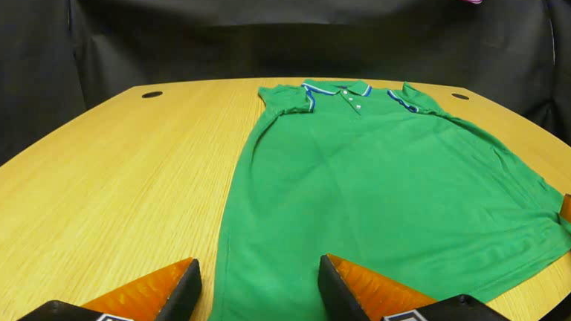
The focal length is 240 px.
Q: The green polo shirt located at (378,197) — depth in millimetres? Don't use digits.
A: Two hundred twenty-nine millimetres
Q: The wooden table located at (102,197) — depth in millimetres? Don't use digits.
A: Two hundred eleven millimetres
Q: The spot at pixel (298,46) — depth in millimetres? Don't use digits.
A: Six hundred forty-seven millimetres
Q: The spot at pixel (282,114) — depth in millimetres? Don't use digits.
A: Three hundred ninety-five millimetres
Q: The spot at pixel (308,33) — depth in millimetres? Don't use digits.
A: Six hundred twenty millimetres
